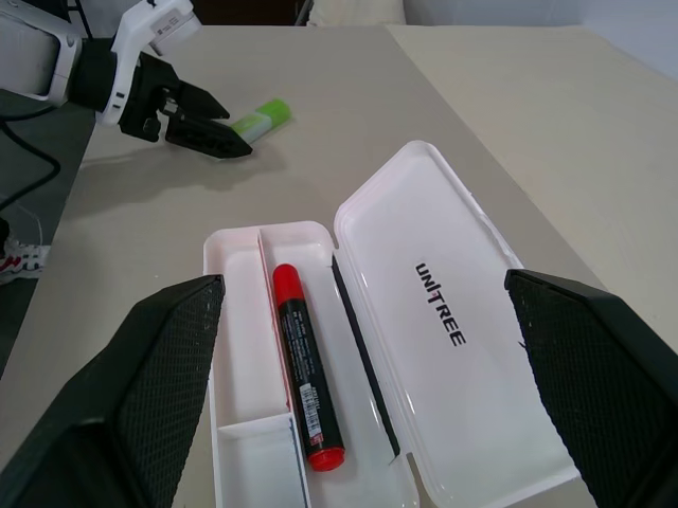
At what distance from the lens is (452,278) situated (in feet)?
0.686

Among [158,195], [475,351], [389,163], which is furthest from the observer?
[158,195]

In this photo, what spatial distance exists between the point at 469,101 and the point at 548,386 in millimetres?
475

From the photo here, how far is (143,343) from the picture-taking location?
0.213 ft

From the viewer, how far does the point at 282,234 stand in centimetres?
29.3

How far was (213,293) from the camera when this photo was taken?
96 millimetres

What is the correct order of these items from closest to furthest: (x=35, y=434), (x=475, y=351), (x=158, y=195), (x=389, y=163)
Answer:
(x=35, y=434)
(x=475, y=351)
(x=389, y=163)
(x=158, y=195)

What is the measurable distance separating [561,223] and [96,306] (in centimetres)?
36.0

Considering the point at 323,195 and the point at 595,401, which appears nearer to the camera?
the point at 595,401

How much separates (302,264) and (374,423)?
118 mm

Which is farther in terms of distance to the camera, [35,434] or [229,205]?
[229,205]

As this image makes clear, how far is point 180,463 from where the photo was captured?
2.87 inches

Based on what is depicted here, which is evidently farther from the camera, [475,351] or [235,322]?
[235,322]

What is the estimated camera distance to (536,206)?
36.6 centimetres

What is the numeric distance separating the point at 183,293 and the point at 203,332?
0.011 m

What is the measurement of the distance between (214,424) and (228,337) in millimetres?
57

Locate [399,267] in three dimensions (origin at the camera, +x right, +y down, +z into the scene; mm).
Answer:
(38, 8, 238)

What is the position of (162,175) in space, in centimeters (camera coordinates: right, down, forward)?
(-14.5, -6.7, 35.4)

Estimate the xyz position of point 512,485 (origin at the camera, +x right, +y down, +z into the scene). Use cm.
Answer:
(6.9, 8.9, 15.8)

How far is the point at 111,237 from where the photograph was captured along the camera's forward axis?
0.300 meters

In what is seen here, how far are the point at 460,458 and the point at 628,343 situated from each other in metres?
0.137

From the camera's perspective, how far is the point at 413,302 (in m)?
0.224

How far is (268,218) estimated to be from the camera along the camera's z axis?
32.7cm
